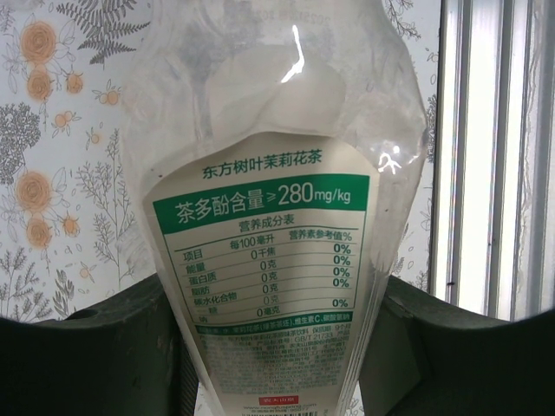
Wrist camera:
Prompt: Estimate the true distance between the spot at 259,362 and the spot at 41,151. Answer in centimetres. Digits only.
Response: 35.3

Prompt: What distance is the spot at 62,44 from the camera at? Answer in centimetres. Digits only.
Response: 32.7

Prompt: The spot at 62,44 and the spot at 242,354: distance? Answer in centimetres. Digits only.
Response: 36.9

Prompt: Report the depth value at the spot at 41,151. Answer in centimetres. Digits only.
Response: 33.7

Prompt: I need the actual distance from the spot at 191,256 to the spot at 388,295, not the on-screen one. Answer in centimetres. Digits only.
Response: 5.3

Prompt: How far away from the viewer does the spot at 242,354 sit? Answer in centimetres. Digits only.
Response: 8.6

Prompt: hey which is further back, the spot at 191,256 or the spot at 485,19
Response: spot at 485,19

